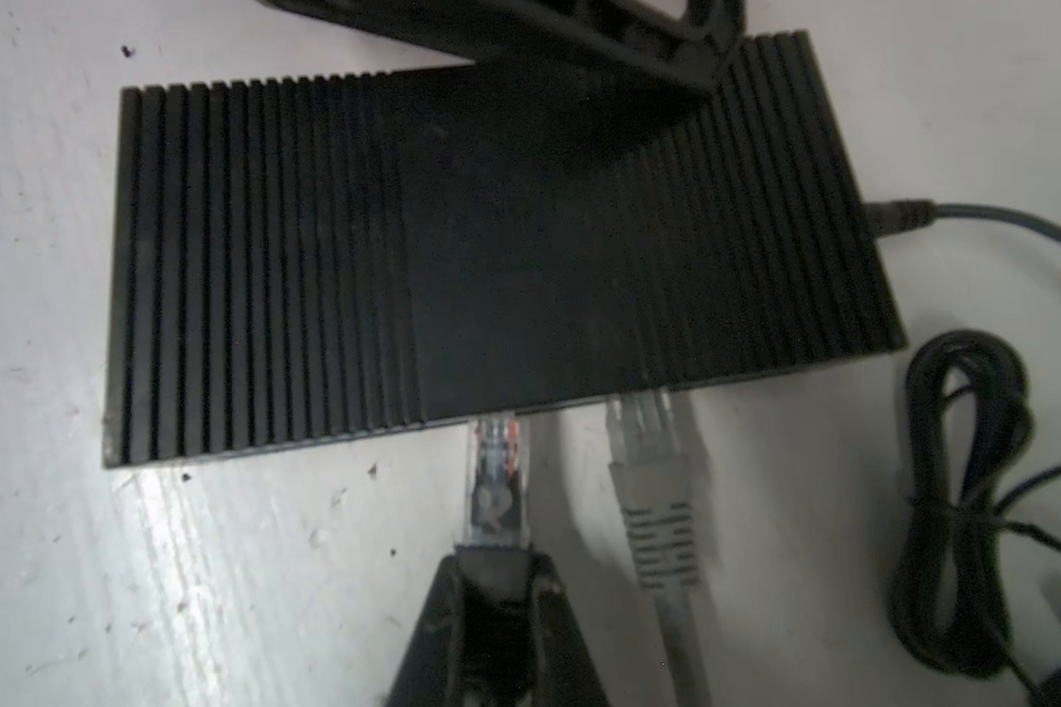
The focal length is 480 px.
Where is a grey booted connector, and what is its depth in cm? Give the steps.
Pixel: (652, 484)
Opposite edges: (636, 572), (697, 560)
Size in the image = √((697 − 636)² + (572 − 560)²) = 62 px
Real size ≈ 1.1 cm
Distance = focal length × real size / size in the image = 480 × 1.1 / 62 = 8.5 cm
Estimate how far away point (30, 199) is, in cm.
11.3
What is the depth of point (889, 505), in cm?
10.7
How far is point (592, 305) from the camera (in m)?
0.088
